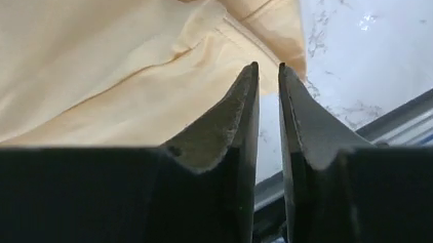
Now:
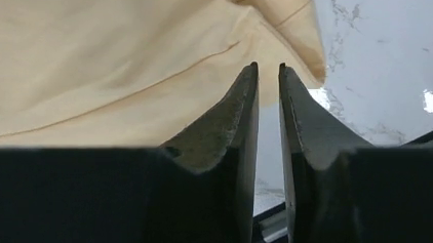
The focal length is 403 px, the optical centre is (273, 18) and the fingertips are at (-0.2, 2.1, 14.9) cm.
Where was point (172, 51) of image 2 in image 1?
[85, 71]
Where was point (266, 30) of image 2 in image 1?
[231, 29]
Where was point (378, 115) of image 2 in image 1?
[356, 94]
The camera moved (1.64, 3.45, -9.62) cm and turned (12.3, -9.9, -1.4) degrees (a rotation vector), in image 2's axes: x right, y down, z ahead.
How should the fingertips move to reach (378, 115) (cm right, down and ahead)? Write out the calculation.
Same point in image 1: (356, 94)
Lens distortion: small
With the camera's turn undone = (356, 94) rotated by (-12.3, 9.9, 1.4) degrees = (438, 199)
Disparity in y = 199 − 115 = 84 px
Pixels from centre = 199 − 18 = 181 px
Depth = (focal length × move down − pixels from centre × move ahead) / disparity = (403 × 3.45 − 181 × (-9.62)) / 84 = (1390.35 − (-1741.22)) / 84 = 3131.57 / 84 = 37.3 cm
Right of the camera = (x − centre x) × depth / focal length = (378 − 273) × 37.3 / 403 = 9.7 cm
Down from the camera = (y − centre y) × depth / focal length = (115 − 18) × 37.3 / 403 = 9.0 cm
Offset = (right, down, depth) − fingertips = (9.7, 9.0, 37.3) − (-0.2, 2.1, 14.9) = (9.9, 6.9, 22.4) cm
Between the fingers? no
